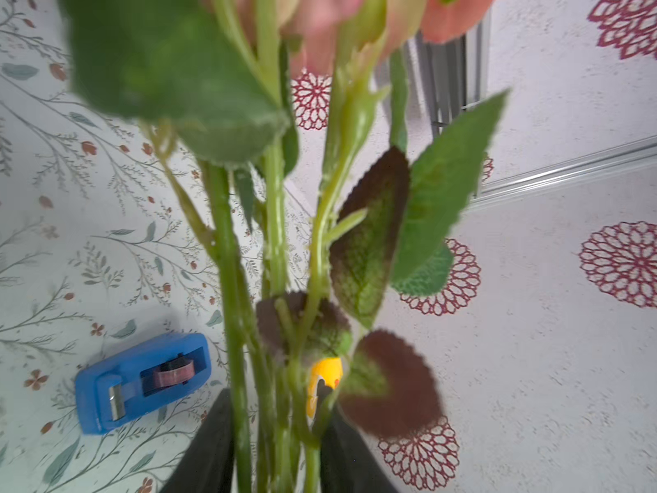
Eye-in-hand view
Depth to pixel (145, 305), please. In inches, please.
Close to 10.8 inches.

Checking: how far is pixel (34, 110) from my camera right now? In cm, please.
Looks like 20.8 centimeters.

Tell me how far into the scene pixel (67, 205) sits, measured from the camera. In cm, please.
I'd estimate 22.0 centimeters.

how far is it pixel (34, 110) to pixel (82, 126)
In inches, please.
Just about 1.6 inches.

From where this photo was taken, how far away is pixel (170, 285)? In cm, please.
Depth: 30.5 centimeters.

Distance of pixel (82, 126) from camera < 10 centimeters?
no

